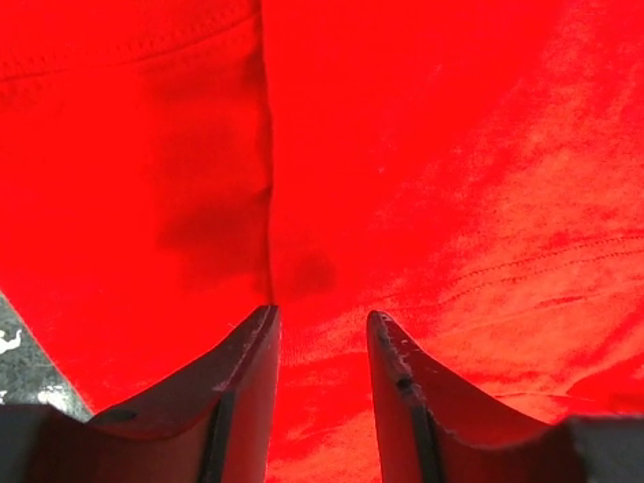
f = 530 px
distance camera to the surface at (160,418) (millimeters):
73
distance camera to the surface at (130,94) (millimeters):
121
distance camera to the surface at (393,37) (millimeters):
131
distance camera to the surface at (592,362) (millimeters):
219
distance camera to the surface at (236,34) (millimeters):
121
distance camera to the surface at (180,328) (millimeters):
155
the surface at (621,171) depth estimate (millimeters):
173
